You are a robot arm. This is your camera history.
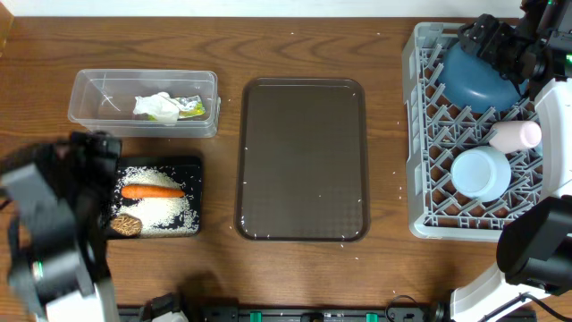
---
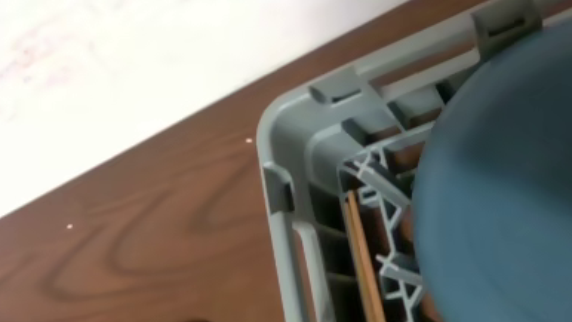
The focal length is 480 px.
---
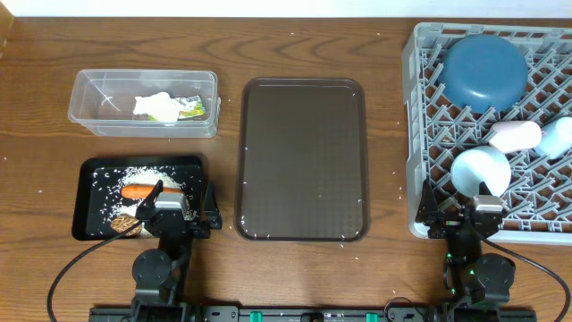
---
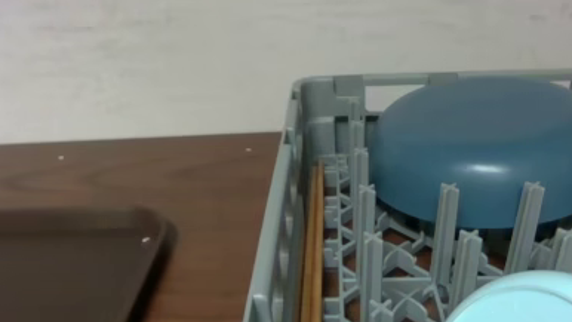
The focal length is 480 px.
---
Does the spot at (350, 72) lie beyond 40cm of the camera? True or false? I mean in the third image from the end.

False.

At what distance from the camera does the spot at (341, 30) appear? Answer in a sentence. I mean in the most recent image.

The depth is 57.1cm.

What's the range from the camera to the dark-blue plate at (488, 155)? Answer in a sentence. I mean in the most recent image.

It's about 32.3cm away.

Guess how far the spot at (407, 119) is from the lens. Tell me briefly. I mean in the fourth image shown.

Somewhere near 38.3cm.

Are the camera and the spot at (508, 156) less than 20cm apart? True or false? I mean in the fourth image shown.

False.

